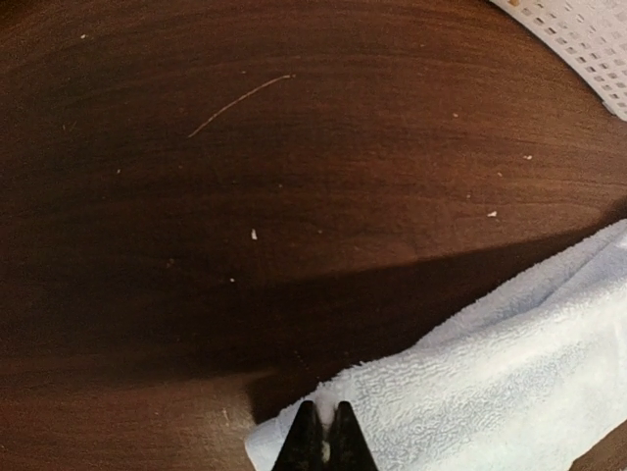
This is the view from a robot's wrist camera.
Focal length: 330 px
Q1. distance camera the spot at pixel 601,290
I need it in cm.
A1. Roughly 14.7 centimeters.

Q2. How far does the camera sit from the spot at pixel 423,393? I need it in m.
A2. I'd say 0.131 meters.

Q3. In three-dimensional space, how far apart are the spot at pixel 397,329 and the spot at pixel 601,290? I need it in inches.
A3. Roughly 5.2 inches.

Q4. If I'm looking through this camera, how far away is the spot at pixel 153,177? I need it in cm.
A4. It's 13.2 centimeters away.

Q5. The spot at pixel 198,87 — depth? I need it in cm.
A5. The depth is 13.6 centimeters.

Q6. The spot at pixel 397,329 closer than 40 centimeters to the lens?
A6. Yes.

